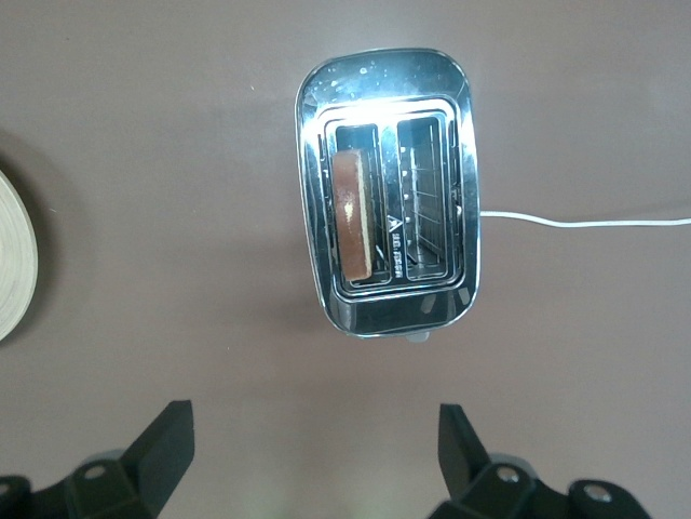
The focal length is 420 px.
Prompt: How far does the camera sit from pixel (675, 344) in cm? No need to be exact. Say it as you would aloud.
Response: sixty-two centimetres

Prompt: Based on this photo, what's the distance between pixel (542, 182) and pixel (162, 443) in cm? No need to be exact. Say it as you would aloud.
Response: fifty-six centimetres

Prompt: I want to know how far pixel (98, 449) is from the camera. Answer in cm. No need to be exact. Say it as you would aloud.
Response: fifty-nine centimetres

